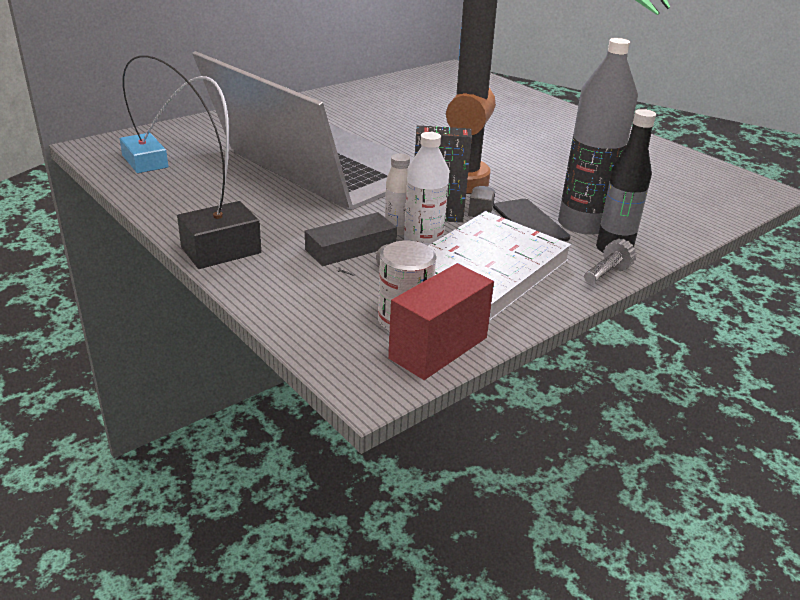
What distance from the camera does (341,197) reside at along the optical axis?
1.328 m

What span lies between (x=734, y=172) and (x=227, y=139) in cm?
102.7

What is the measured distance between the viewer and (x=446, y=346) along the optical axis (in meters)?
0.972

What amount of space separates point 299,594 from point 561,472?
29.46 inches

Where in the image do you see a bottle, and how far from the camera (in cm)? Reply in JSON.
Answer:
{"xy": [426, 192], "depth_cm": 117.9}

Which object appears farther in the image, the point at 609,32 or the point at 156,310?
the point at 609,32

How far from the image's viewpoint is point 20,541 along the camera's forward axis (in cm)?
175.9

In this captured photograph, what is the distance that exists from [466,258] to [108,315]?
992 mm

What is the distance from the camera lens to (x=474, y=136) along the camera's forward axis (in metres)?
1.373

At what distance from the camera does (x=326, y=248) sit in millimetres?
1168

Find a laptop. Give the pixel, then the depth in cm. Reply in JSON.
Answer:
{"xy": [295, 137], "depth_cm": 130.3}

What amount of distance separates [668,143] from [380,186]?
0.686 m

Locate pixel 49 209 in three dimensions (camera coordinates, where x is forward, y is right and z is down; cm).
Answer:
(307.7, -139.9, -36.1)

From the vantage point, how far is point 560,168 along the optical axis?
5.026ft

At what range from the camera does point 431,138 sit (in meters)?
1.152

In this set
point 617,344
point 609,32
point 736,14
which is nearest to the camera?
point 617,344

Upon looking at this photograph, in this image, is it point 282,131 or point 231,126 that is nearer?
point 282,131

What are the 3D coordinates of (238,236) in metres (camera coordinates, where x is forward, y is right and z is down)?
(1.167, -0.244, -0.096)

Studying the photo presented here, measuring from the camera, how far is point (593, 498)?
1.945m
